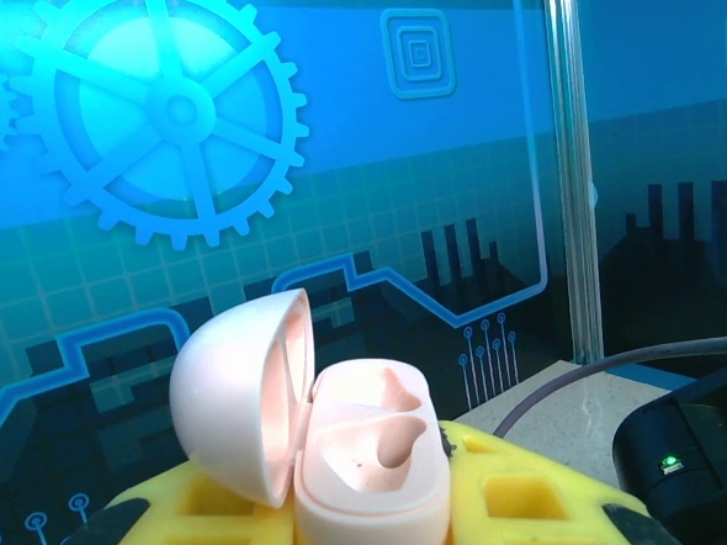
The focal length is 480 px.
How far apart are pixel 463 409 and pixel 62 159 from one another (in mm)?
624

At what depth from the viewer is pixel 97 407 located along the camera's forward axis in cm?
48.6

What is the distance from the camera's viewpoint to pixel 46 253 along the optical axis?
0.455 m

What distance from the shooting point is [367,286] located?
644mm

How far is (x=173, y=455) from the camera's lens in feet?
1.729

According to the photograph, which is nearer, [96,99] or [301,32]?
[96,99]

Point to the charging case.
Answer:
[367, 472]

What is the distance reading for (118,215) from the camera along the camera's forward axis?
48.5 cm

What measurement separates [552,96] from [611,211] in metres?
0.213

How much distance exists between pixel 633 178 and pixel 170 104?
669mm

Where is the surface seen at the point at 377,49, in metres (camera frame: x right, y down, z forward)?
(0.019, -0.289, 0.621)

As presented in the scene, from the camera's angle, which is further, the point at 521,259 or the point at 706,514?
the point at 521,259

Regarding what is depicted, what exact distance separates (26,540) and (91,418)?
0.406 feet

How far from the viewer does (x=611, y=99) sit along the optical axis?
2.425 ft

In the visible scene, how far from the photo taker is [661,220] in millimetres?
723

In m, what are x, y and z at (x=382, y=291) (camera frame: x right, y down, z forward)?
(0.026, 0.026, 0.656)

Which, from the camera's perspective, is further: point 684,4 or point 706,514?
point 684,4

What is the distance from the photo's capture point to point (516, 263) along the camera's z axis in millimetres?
786
